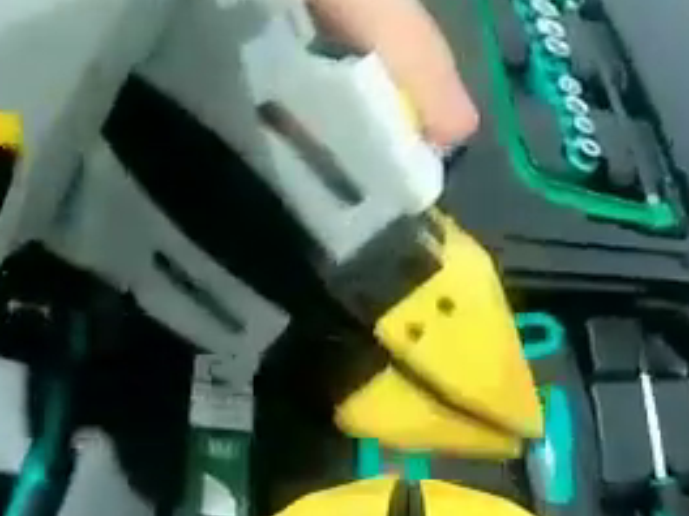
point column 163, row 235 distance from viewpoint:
108 mm
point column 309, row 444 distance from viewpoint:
137 mm
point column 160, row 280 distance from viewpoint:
115 mm
